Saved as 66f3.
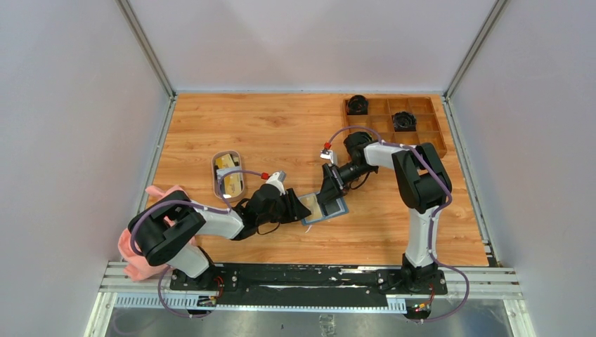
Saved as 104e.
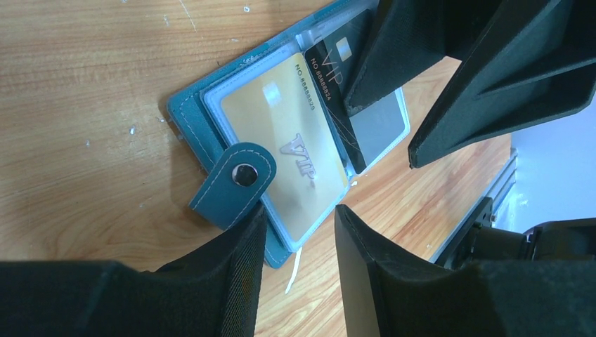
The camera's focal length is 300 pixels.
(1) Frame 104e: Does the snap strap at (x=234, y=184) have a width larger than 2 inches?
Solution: nope
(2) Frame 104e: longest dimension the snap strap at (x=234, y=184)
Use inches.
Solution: close to 1.5 inches
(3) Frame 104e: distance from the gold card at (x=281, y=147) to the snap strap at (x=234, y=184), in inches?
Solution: 1.3 inches or so.
